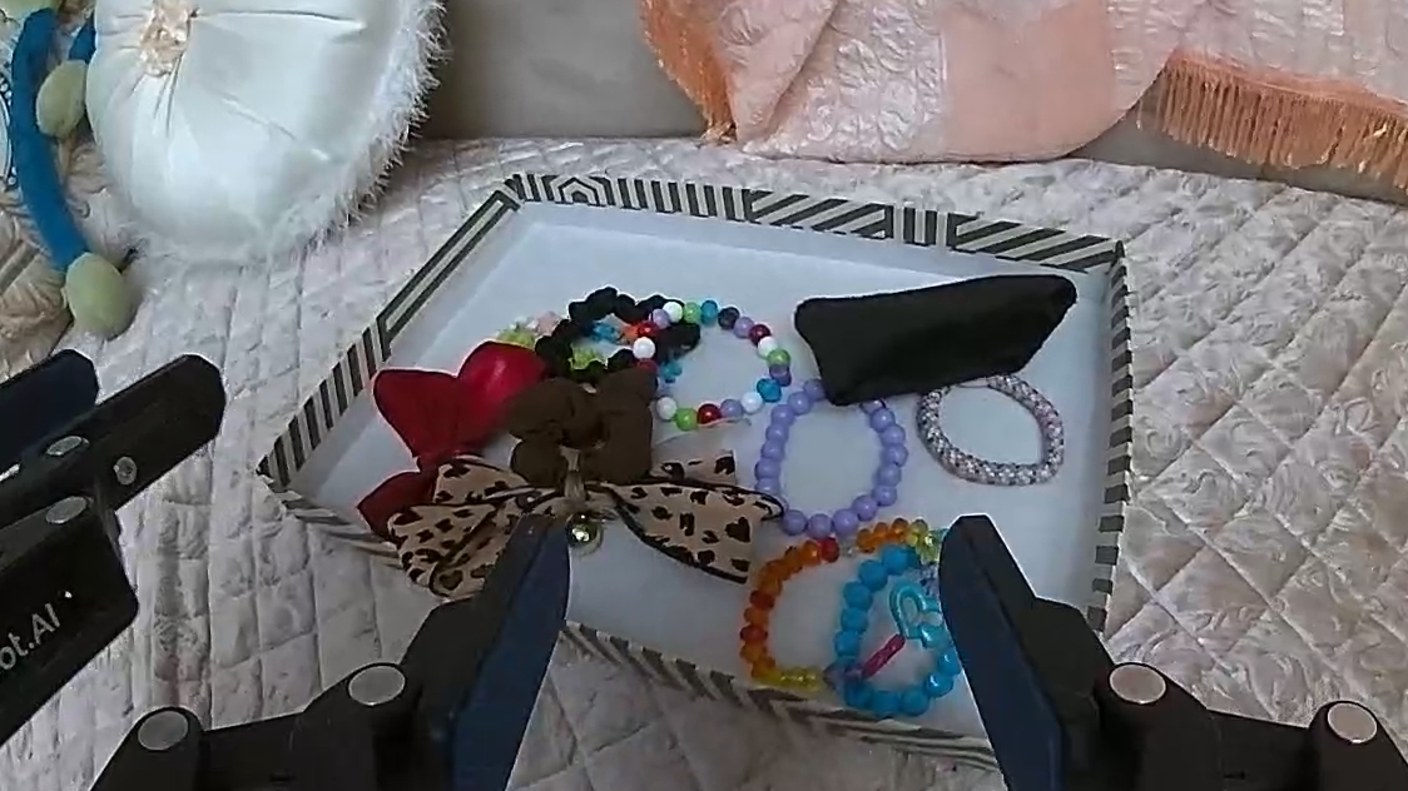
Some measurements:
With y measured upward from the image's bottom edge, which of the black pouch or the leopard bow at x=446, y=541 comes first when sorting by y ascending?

the leopard bow

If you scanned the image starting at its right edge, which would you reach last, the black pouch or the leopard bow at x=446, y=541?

the leopard bow

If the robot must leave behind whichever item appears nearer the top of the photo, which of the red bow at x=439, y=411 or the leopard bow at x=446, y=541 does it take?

the leopard bow

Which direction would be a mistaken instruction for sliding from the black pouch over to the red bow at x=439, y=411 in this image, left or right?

right

